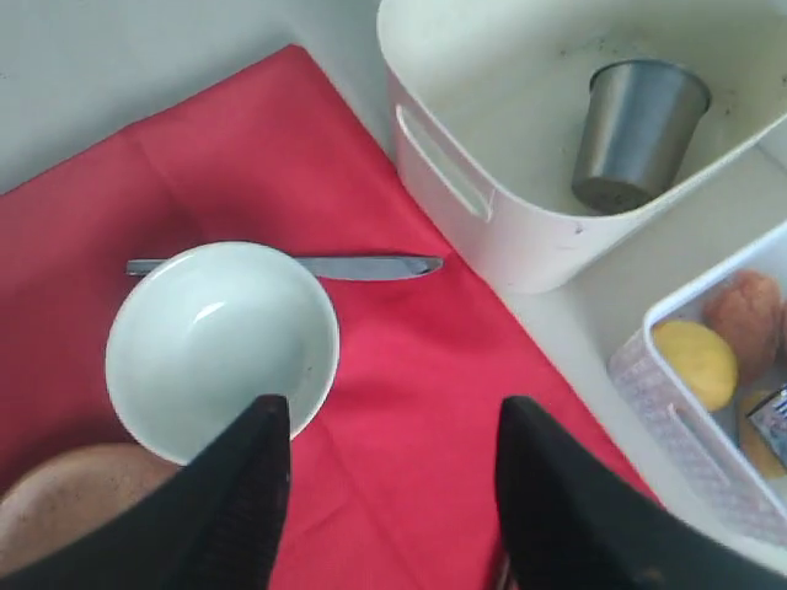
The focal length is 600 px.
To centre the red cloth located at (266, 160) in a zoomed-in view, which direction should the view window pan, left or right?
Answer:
Left.
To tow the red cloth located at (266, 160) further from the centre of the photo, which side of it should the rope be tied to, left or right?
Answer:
Left.
